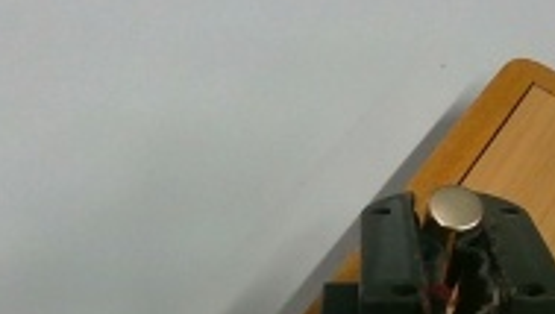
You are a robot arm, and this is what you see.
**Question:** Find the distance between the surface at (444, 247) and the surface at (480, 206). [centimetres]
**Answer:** Around 0.7 centimetres.

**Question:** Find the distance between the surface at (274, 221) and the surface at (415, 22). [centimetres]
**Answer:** Around 8.6 centimetres.

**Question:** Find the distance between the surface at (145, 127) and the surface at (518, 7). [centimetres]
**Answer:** Around 12.6 centimetres.

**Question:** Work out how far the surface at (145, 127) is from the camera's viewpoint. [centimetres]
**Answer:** Around 16.5 centimetres.

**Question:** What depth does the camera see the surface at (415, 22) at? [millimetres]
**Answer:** Around 198 millimetres.

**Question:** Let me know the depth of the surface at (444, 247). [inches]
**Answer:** Around 3.1 inches.

